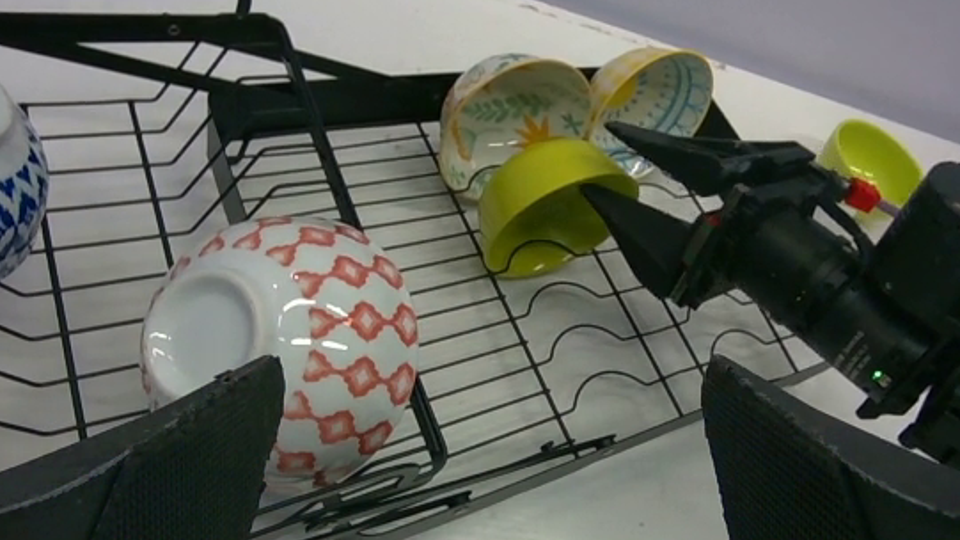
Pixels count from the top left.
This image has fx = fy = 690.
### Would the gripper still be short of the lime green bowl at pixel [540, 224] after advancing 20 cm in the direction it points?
yep

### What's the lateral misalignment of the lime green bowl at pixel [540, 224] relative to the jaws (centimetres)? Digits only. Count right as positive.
2.2

